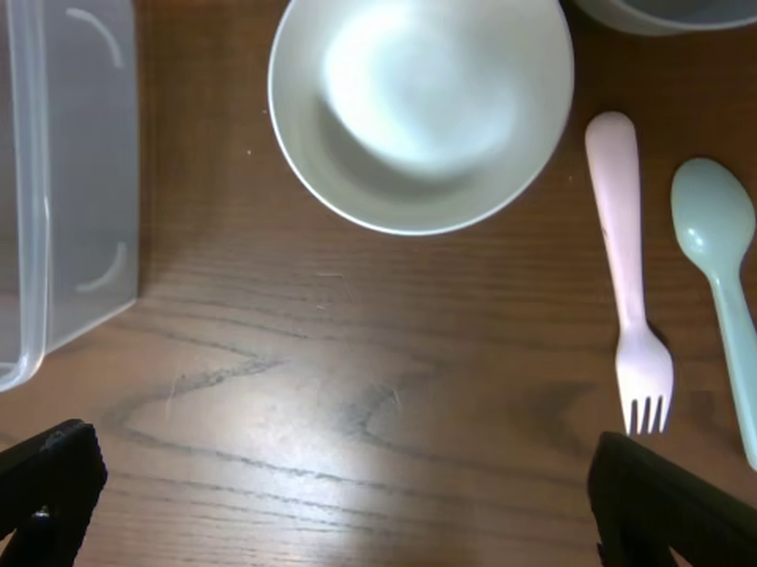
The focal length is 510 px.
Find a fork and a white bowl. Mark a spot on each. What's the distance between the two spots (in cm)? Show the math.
Fork: pixel (645, 375), depth ≈ 24.8 cm
White bowl: pixel (421, 85), depth ≈ 24.2 cm
Gap across the image ≈ 17.7 cm
Depth gap = 24.8 - 24.2 = 0.6 cm
Distance = sqrt(gap across the image^2 + depth gap^2) = sqrt(17.7^2 + 0.6^2) = 17.7 cm
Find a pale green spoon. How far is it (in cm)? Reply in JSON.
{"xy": [712, 205], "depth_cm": 23.0}
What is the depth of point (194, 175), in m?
0.26
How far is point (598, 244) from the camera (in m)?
0.25
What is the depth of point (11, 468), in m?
0.07
